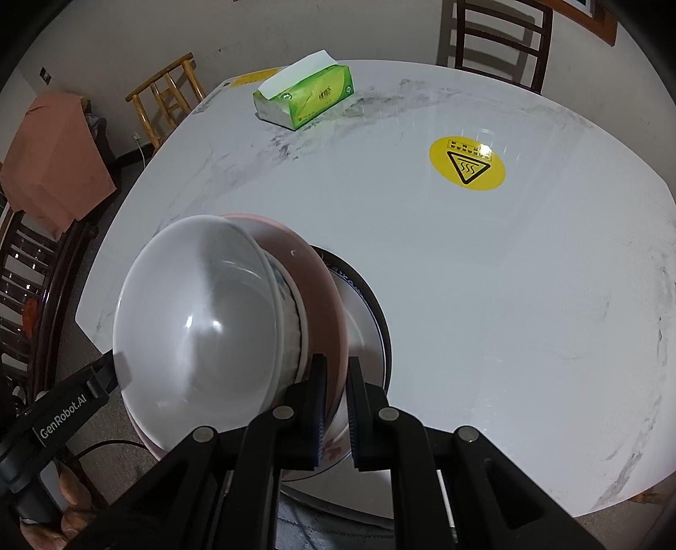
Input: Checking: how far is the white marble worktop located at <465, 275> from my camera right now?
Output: 21.2 cm.
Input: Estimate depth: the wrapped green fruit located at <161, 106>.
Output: Not in view.
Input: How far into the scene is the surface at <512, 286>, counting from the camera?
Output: 19.9 cm.
